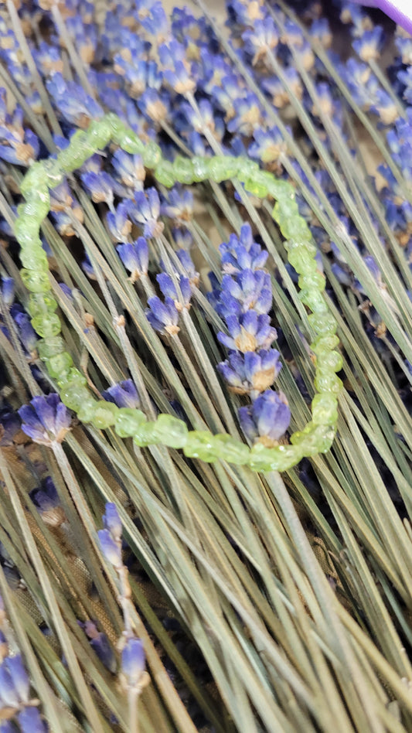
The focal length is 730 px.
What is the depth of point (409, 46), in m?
0.15
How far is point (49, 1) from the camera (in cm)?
15.1
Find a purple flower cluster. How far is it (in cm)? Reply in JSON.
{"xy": [250, 336], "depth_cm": 11.8}
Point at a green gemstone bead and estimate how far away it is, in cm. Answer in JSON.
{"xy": [168, 431], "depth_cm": 11.2}
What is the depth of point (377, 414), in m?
0.13
